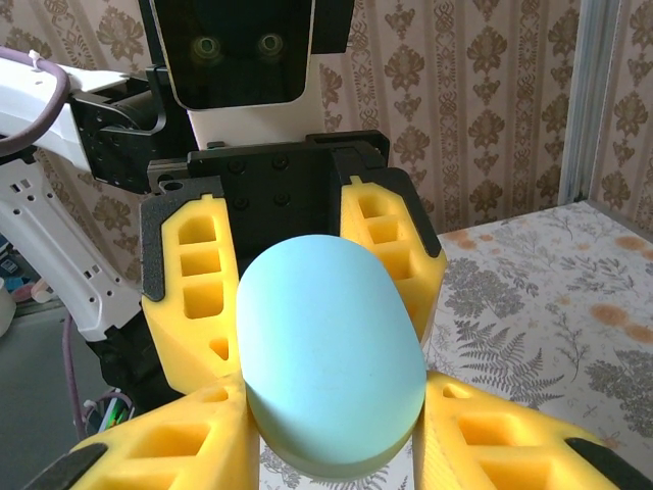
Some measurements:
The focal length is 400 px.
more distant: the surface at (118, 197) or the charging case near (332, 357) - The surface at (118, 197)
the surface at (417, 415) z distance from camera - 80 mm
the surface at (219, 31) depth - 109 mm
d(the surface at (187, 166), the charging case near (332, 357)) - 96 mm
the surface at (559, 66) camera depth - 690 mm
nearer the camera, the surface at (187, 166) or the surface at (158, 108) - The surface at (187, 166)
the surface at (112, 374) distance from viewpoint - 447 mm
